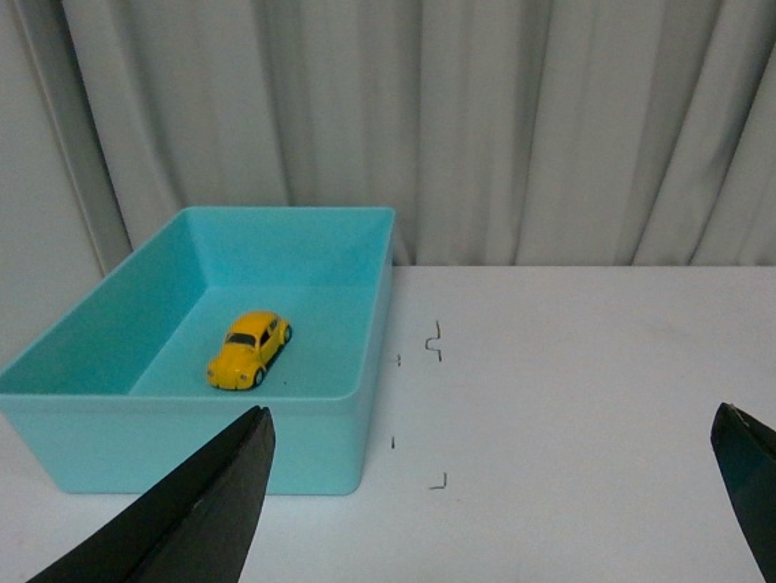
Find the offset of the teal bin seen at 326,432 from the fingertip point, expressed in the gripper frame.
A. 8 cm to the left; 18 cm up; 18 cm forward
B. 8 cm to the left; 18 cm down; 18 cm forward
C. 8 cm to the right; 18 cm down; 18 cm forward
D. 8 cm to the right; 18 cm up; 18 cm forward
B
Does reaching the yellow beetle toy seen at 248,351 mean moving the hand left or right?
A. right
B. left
B
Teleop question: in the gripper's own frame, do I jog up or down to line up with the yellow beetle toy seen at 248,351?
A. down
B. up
A
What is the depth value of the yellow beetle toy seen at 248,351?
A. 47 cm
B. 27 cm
A
